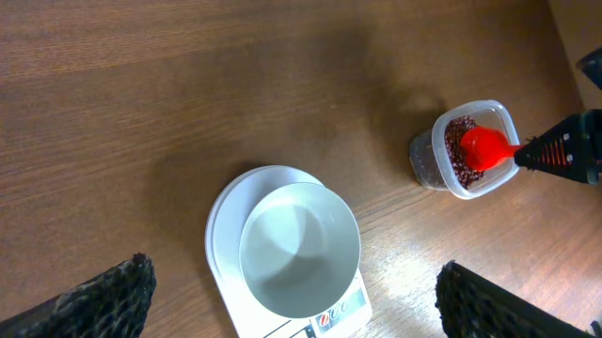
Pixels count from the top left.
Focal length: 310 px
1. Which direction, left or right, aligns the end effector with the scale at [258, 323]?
To bring the tool in line with the scale at [258, 323], nudge it left.
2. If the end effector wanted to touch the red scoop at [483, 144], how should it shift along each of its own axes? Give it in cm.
Using the gripper's own axes, the move from the fingertips to the red scoop at [483, 144] is 24.7 centimetres right, 7.7 centimetres down and 31.3 centimetres forward.
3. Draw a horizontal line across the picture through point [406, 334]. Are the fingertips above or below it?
The fingertips appear above point [406, 334] in the picture.
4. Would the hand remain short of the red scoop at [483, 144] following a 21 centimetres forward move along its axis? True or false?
True.
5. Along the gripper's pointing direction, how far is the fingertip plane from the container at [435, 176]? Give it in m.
Along where the gripper points, the separation between its tips and the container at [435, 176] is 0.296 metres.
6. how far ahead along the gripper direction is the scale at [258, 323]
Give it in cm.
The forward offset of the scale at [258, 323] from the gripper's fingertips along the tool axis is 13.7 centimetres.
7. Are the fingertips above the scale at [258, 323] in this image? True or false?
True.
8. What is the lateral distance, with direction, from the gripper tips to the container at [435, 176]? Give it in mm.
To line the gripper up with the container at [435, 176], it needs to move 182 millimetres right.
